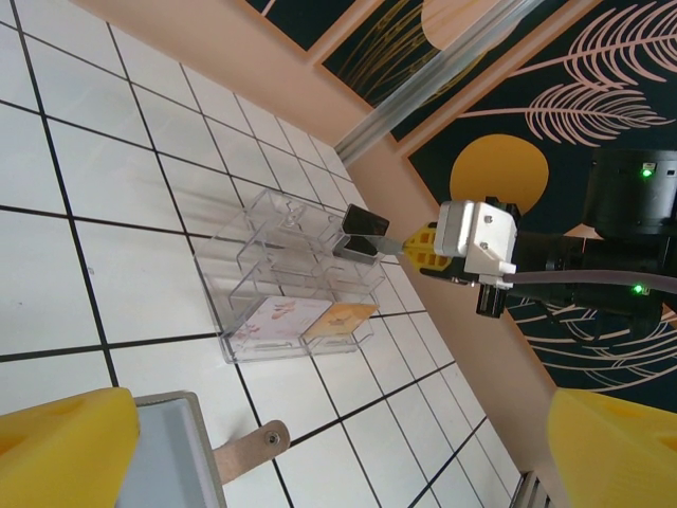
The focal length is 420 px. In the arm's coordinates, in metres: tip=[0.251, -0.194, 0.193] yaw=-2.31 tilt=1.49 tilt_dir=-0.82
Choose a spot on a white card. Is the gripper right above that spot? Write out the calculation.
White card: at (277, 318)
Where the gripper would land: below the image
Error right in the image ~ 0.078 m
Error up in the image ~ 0.208 m
Image right, in the arm's axes = (cos(yaw), sin(yaw)) = (cos(-2.31), sin(-2.31)) = (-0.674, -0.739)
Image up, in the arm's axes = (-sin(yaw), cos(yaw)) = (0.739, -0.674)
Move = error right * image right + error up * image up = 0.078 * (-0.674, -0.739) + 0.208 * (0.739, -0.674) = (0.101, -0.198) m
Target = tip + move = (0.251, -0.194) + (0.101, -0.198) = (0.352, -0.392) m
Distance to move = sqrt(0.101**2 + (-0.198)**2) = 0.222 m
Lined up (within 0.02 m)? 0.222 >= 0.02, so no
